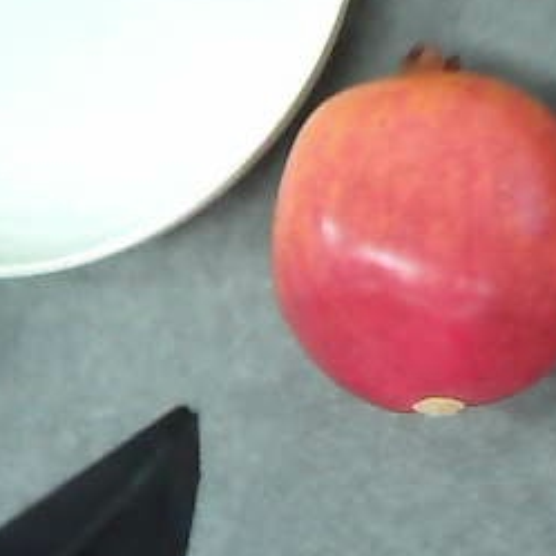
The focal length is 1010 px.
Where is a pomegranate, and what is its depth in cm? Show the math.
Location: (438, 199)
Opposite edges: (357, 394), (511, 84)
Size in the image = sqrt((511 - 357)^2 + (394 - 84)^2) = 346 px
Physical size ≈ 7.6 cm
Depth = focal length * physical size / size in the image = 1010 * 7.6 / 346 = 22.2 cm
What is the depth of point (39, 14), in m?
0.333
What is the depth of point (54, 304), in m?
0.304
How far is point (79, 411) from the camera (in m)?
0.292
